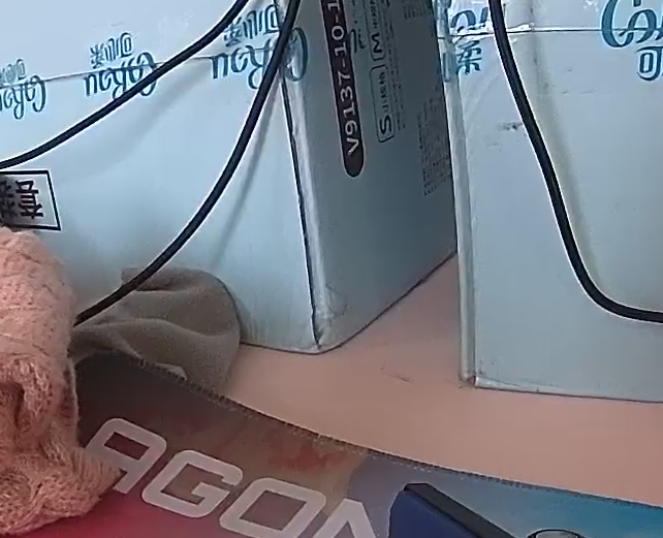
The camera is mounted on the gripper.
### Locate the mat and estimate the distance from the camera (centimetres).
(267, 529), 23.5 centimeters

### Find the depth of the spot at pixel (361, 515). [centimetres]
Approx. 23.9 centimeters

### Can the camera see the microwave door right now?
Nope

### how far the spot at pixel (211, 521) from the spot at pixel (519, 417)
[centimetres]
Approx. 12.5 centimeters

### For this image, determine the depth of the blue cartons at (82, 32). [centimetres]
Approx. 36.3 centimeters

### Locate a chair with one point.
Not found

